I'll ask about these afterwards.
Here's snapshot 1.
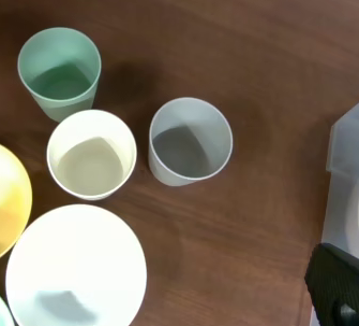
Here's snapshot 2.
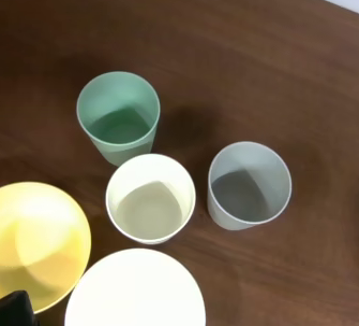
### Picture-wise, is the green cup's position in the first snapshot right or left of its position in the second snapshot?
Left

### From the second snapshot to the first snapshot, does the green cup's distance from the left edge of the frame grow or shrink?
Shrink

